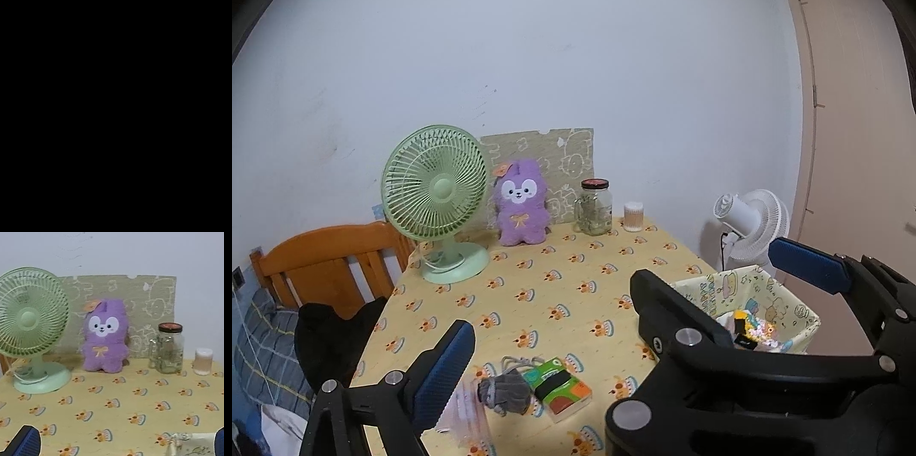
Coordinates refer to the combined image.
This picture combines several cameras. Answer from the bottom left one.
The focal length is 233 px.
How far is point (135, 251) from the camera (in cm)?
65.2
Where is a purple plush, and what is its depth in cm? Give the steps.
Position in the image: (103, 337)
Endpoints: (104, 299), (104, 372)
Apparent span = 372 - 299 = 73 px
Physical span ~ 22.4 cm
Distance from the camera = focal length * physical span / apparent span = 233 * 22.4 / 73 = 71.5 cm
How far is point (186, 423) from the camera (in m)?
0.47
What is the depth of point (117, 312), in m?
0.68
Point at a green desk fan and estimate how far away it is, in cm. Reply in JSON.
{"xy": [27, 333], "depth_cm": 47.7}
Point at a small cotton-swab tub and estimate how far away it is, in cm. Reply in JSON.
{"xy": [203, 360], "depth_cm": 66.2}
